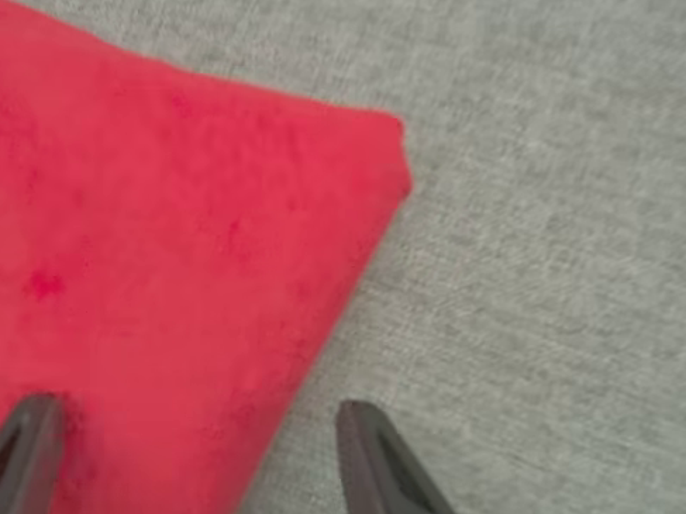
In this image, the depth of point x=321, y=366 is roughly 12.7 cm.
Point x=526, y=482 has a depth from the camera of 12.1 cm.
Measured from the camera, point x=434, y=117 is 13.6 cm away.
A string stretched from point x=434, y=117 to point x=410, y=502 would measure 7.4 cm.
